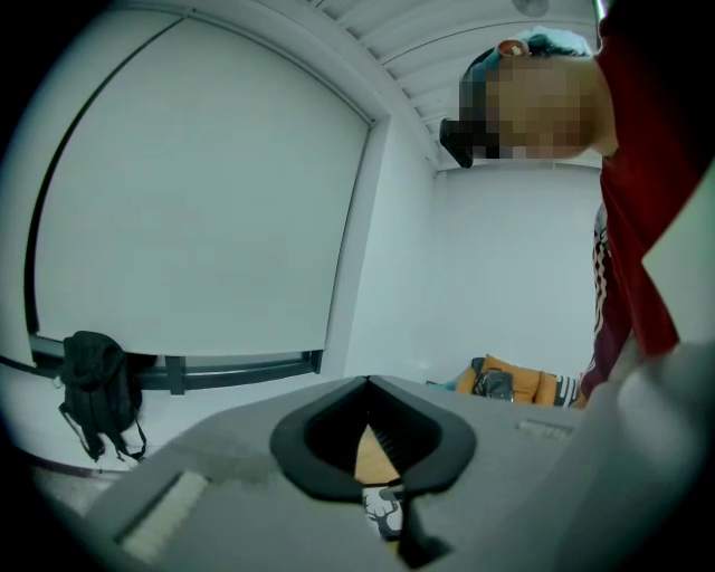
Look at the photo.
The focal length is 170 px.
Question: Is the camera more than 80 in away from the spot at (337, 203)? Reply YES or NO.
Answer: NO

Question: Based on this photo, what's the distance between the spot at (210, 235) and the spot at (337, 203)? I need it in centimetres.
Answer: approx. 77 cm

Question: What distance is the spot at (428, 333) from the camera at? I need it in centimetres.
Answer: approx. 165 cm

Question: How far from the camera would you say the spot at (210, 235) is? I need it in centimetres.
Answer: approx. 58 cm

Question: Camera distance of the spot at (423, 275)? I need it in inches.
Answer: approx. 66 in

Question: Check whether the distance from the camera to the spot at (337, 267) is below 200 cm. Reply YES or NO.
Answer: YES

